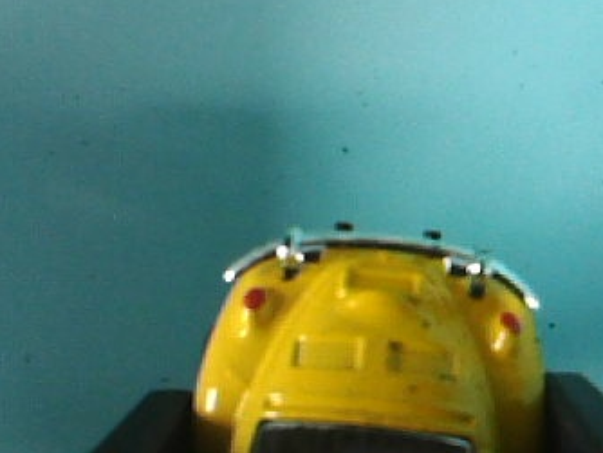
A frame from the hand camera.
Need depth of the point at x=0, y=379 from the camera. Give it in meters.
0.174 m

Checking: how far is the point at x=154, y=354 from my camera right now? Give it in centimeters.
16.8 cm

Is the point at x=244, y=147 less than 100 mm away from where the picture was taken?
No

